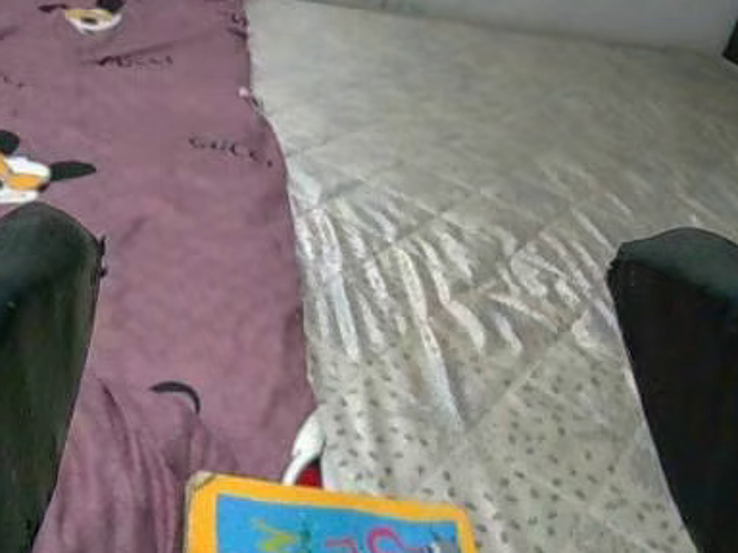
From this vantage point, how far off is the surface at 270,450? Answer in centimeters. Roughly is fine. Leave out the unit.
54
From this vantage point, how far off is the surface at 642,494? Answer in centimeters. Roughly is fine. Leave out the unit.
62
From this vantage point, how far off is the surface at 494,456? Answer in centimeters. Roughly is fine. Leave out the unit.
62
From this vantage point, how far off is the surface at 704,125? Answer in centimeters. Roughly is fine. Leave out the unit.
139
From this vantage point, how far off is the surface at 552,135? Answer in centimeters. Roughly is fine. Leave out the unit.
120
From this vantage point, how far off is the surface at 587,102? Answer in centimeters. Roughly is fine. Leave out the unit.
136
